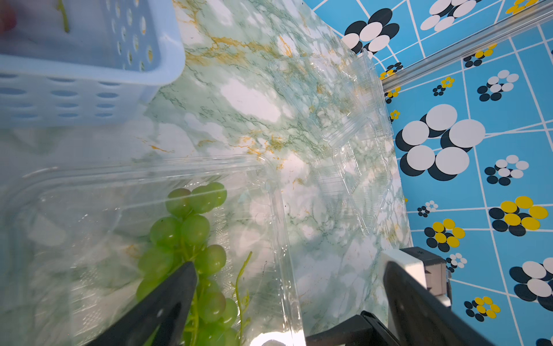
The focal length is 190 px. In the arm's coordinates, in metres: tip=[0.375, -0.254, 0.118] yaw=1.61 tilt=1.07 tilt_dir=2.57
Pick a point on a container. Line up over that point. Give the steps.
Container: pixel (77, 218)
Going straight down, the gripper lands at: (216, 260)
Error right in the picture ≈ -0.077 m
Error up in the picture ≈ 0.026 m
Picture right, in the arm's axes = (cos(yaw), sin(yaw)) = (cos(1.61), sin(1.61)) = (-0.039, 0.999)
Picture up, in the arm's axes = (-sin(yaw), cos(yaw)) = (-0.999, -0.039)
Move = error right · picture right + error up · picture up = -0.077 · (-0.039, 0.999) + 0.026 · (-0.999, -0.039) = (-0.023, -0.078) m
Target = tip + move = (0.375, -0.254) + (-0.023, -0.078) = (0.352, -0.332) m
Distance to move = √((-0.023)² + (-0.078)²) = 0.081 m
Lined up to begin with (within 0.02 m)? 0.081 ≥ 0.02, so no
